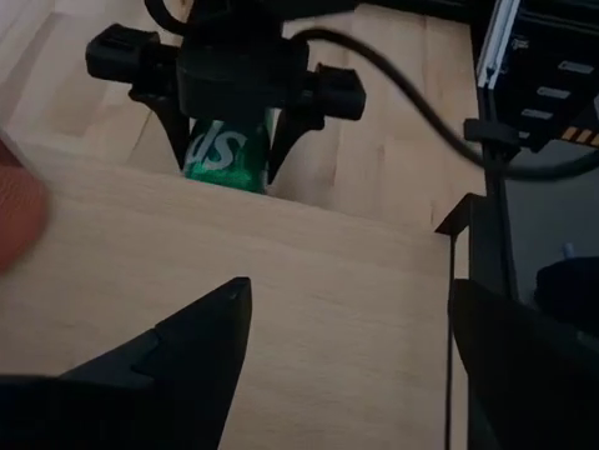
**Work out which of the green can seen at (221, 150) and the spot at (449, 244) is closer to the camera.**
the spot at (449, 244)

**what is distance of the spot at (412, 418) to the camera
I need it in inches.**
6.0 inches

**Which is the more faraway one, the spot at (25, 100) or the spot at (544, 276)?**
the spot at (544, 276)

